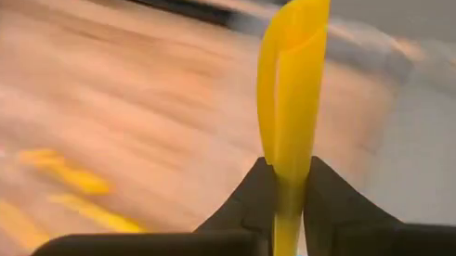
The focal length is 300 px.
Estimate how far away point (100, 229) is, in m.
0.360
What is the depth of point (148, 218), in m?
0.353
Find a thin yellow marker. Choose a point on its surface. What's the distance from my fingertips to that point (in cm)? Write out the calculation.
Where the fingertips would meet: at (284, 170), depth ≈ 10.9 cm
Thin yellow marker: at (4, 215), depth ≈ 39.7 cm
Ahead = object depth - fingertip depth = 39.7 - 10.9 = 28.8 cm
Right of the fingertips ≈ -34.4 cm
Down from the fingertips ≈ 11.0 cm
Distance = sqrt(ahead^2 + right^2 + down^2) = sqrt(28.8^2 + (-34.4)^2 + 11.0^2) = 46.2 cm
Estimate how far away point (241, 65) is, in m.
0.357
